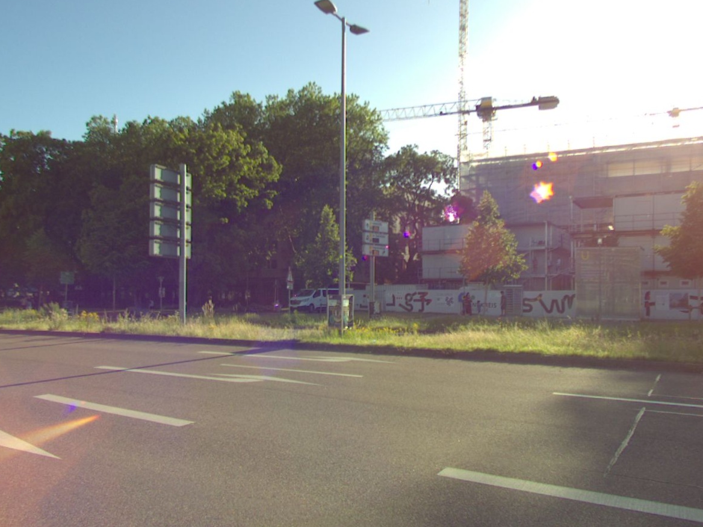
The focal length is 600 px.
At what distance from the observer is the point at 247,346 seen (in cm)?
1478

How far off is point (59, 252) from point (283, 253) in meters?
27.0

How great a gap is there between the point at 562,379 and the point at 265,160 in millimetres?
47868

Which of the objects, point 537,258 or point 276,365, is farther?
point 537,258

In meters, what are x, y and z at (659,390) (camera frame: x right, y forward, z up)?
(4.23, 8.56, -1.70)

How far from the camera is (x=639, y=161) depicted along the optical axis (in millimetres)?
79688

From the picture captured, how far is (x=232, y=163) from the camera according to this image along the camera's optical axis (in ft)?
183

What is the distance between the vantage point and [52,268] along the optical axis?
1900 inches

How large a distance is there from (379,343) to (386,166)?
211ft

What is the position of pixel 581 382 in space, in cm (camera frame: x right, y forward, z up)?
(341, 917, -173)

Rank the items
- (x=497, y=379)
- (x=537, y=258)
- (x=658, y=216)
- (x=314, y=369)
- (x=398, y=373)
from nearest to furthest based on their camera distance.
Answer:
(x=497, y=379) → (x=398, y=373) → (x=314, y=369) → (x=658, y=216) → (x=537, y=258)

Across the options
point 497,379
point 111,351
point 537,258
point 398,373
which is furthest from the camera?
point 537,258

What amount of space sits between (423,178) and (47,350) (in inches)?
2407

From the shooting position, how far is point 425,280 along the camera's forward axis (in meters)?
62.4

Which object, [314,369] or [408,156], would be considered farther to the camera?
[408,156]

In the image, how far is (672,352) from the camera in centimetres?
1169

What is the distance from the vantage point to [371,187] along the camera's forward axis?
72280mm

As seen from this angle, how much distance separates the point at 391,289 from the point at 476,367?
50621 millimetres

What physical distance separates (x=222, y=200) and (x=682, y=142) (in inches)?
2405

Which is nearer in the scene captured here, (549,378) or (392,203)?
(549,378)

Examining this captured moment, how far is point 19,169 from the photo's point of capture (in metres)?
57.4

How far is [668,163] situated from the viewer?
78.3 meters

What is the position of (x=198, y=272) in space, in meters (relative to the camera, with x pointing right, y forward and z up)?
(-12.31, 47.45, -0.73)
